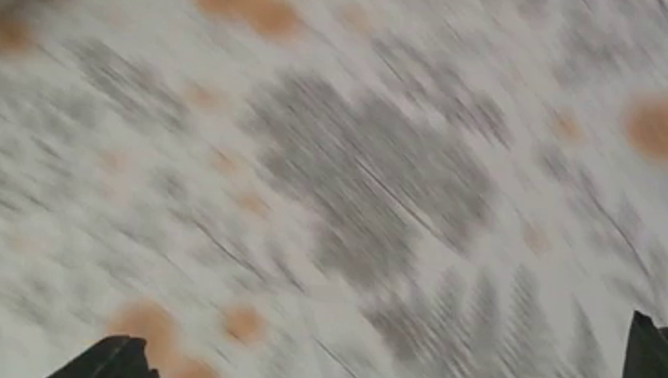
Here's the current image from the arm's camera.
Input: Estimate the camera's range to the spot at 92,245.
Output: Around 456 mm
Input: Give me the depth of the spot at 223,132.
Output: Around 466 mm
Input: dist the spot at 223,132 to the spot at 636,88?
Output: Around 241 mm
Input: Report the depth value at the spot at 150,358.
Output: Around 430 mm
